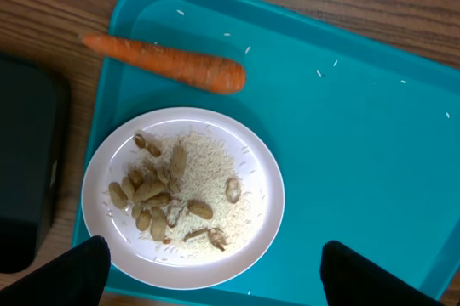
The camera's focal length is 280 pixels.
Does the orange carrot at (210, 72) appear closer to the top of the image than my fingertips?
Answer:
Yep.
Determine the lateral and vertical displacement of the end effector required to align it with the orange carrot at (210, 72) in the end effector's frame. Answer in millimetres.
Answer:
4 millimetres to the left and 34 millimetres up.
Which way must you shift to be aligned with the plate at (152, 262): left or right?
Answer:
Left.
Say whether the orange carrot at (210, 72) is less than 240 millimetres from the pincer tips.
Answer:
Yep.
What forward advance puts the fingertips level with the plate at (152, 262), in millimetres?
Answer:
137 millimetres.
